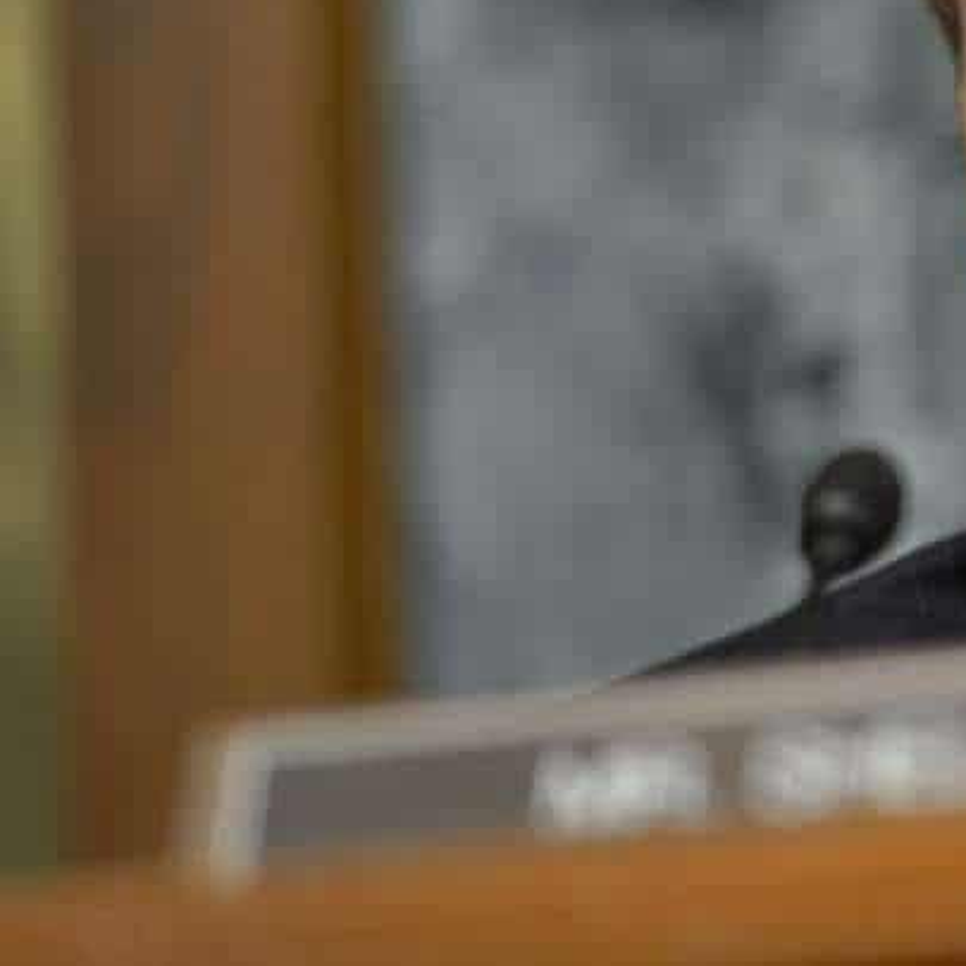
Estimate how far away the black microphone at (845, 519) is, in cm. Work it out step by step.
Opposite edges: (850, 446), (850, 575)
True size across the view ~ 3.0 cm
Apparent size = 575 - 446 = 129 px
Focal length ~ 14420 px
Depth = focal length * true size / apparent size = 14420 * 3.0 / 129 = 335.3 cm
